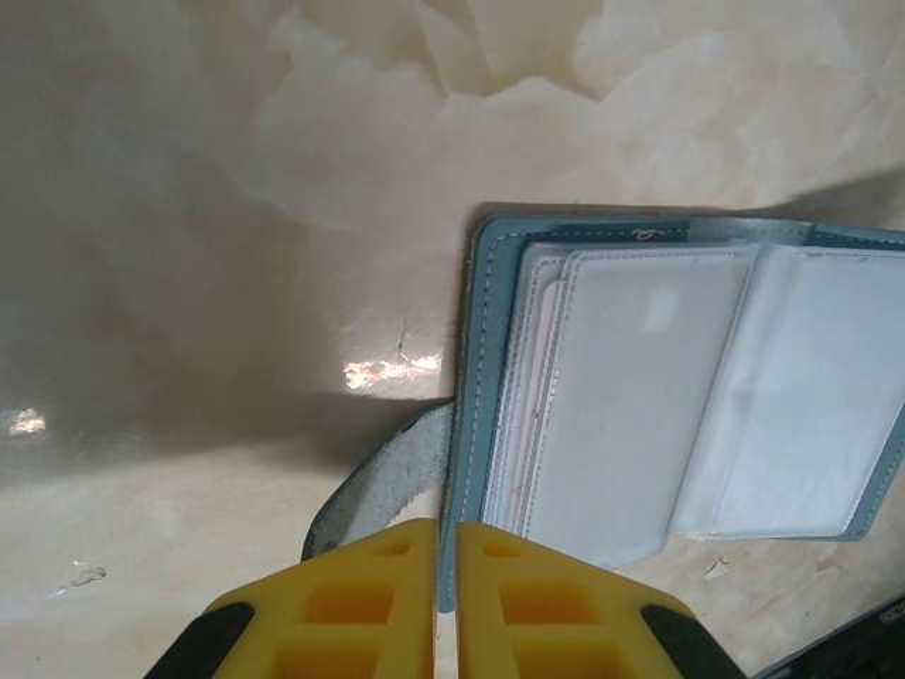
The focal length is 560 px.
Q1. In this image, how far are the gripper's fingertips from the wallet located at (686, 375) (mm)? Roughly is fine. Format: JSON
A1. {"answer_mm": 83}

